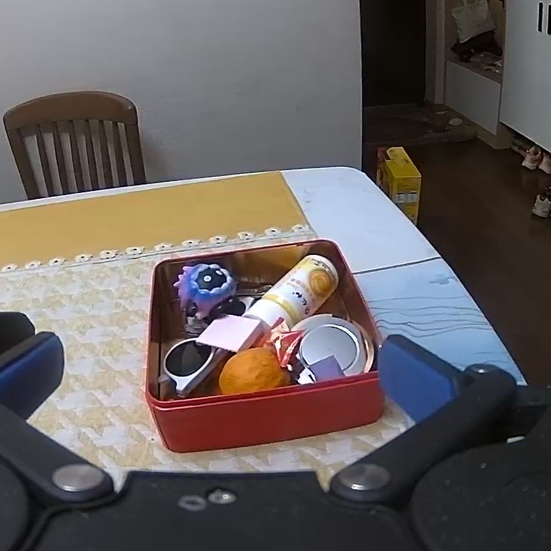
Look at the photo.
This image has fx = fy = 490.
width (the purple spiky toy at <206, 284>): 4.9 centimeters
the purple spiky toy at <206, 284> observed depth: 41.2 centimeters
